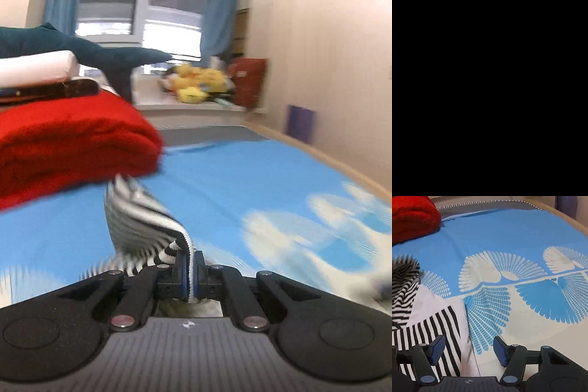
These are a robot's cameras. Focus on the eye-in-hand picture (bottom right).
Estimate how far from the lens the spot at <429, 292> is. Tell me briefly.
About 0.330 m from the camera.
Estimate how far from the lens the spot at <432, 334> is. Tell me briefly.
It's roughly 0.254 m from the lens.
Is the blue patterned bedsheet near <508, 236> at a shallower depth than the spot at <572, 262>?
no
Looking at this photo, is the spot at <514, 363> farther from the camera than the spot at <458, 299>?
no
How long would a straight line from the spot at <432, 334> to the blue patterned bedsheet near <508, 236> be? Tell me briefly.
Approximately 0.492 m.
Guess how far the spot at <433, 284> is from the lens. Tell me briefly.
Depth: 0.376 m.
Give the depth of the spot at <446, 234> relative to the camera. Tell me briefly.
It's about 0.596 m away.
